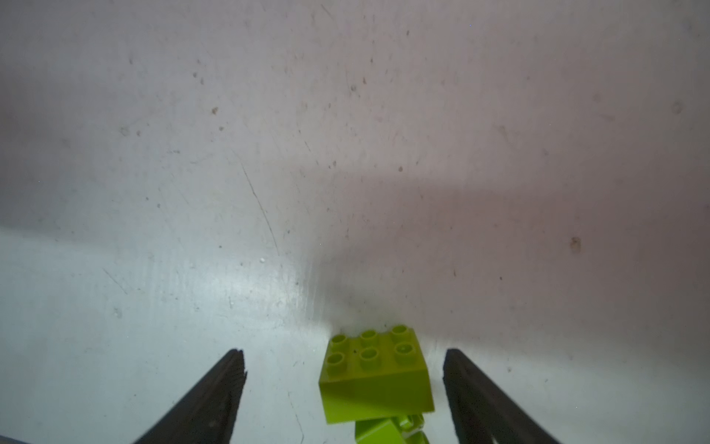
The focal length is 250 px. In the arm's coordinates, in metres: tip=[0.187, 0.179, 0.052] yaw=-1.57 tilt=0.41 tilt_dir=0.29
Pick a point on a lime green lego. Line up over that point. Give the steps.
Lime green lego: pixel (375, 377)
Spot straight below the gripper: (348, 312)
Offset right in the image ≈ 0.014 m
Offset up in the image ≈ -0.012 m
Image right, in the arm's axes = (cos(yaw), sin(yaw)) = (cos(-1.57), sin(-1.57)) = (0.001, -1.000)
Image up, in the arm's axes = (-sin(yaw), cos(yaw)) = (1.000, 0.001)
Move = offset right * image right + offset up * image up = 0.014 * (0.001, -1.000) + (-0.012) * (1.000, 0.001) = (-0.012, -0.014) m
Goal = tip + move = (0.187, 0.179) + (-0.012, -0.014) = (0.175, 0.165) m
Distance to move = sqrt((-0.012)^2 + (-0.014)^2) = 0.018 m
Already lined up (within 0.02 m)? 0.018 < 0.02, so yes
